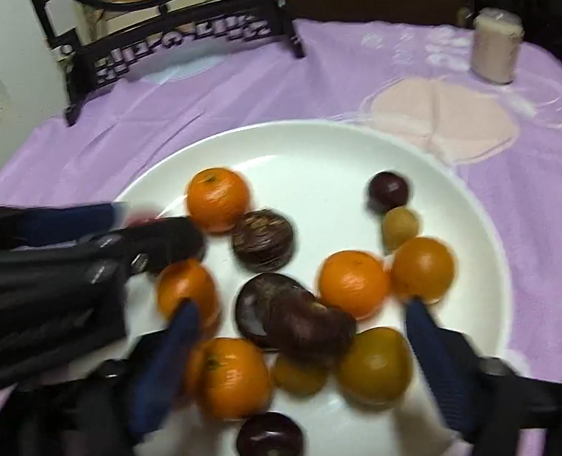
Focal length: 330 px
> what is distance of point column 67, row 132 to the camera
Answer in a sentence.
I'd estimate 0.419 m.
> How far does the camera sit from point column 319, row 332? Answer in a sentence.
It's roughly 0.129 m from the lens.
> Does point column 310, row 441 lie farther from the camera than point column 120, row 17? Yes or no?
no
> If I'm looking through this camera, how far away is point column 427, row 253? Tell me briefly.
0.153 m or so.
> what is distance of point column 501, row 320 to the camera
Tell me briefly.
Estimated at 0.128 m.
